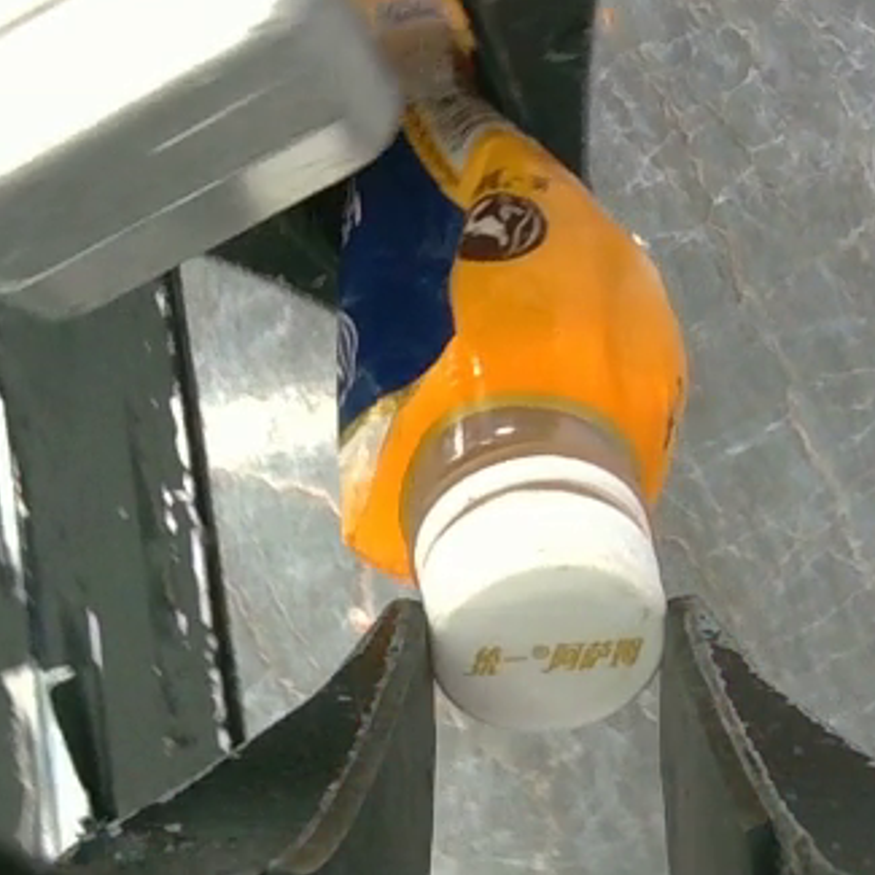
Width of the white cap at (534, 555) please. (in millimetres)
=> 27 millimetres.
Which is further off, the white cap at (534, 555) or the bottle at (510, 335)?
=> The bottle.
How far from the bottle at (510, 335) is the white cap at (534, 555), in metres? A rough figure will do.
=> 0.04 metres.
